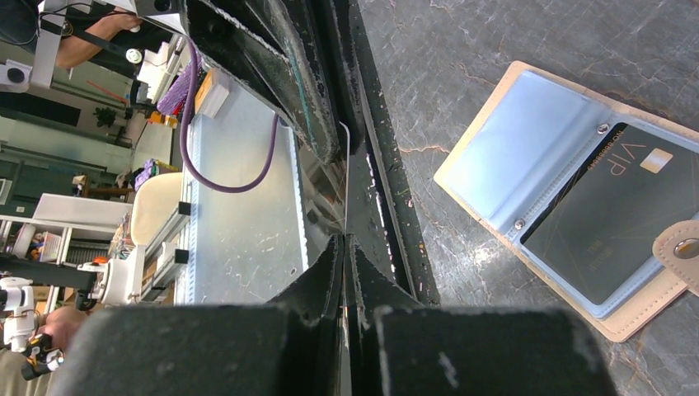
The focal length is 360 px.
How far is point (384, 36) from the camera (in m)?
0.378
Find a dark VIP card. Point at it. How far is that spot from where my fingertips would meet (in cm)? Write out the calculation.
Where the fingertips would meet: at (345, 240), depth ~ 14.9 cm
Dark VIP card: at (630, 194), depth ~ 18.2 cm
Forward = object depth - fingertip depth = 18.2 - 14.9 = 3.3 cm
Right of the fingertips ~ 14.7 cm
Down from the fingertips ~ -2.0 cm
Straight-line distance = sqrt(forward**2 + right**2 + down**2) = sqrt(3.3**2 + 14.7**2 + (-2.0)**2) = 15.2 cm
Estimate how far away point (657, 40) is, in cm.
19.4
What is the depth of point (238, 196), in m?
0.578
